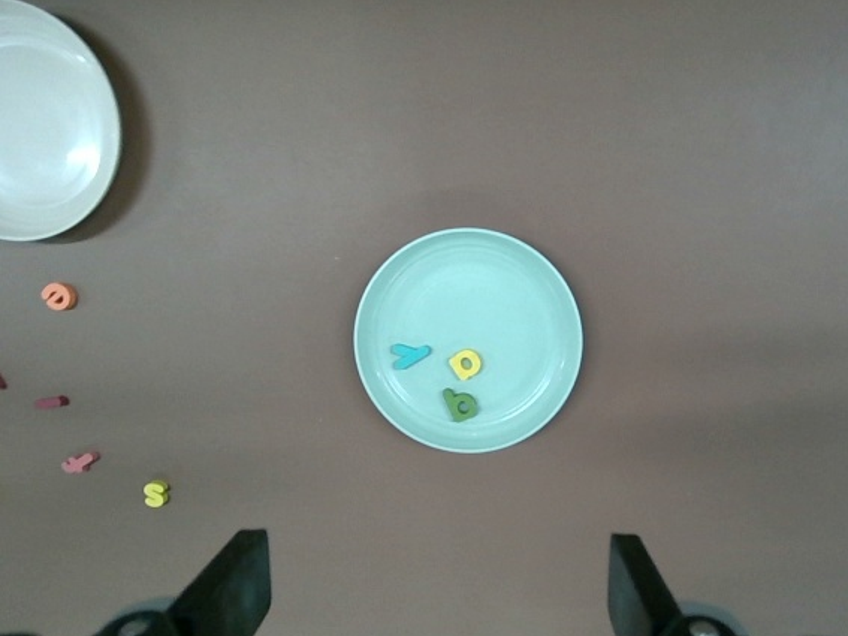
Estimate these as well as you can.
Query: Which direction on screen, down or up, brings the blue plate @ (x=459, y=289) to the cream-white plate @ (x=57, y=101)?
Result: Up.
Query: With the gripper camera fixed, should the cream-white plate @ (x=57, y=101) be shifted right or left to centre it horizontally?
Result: Right.
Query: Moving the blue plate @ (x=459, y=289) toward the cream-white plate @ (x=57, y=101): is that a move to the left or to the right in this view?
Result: Left.
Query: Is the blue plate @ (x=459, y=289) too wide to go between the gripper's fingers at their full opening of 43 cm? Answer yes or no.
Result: No.
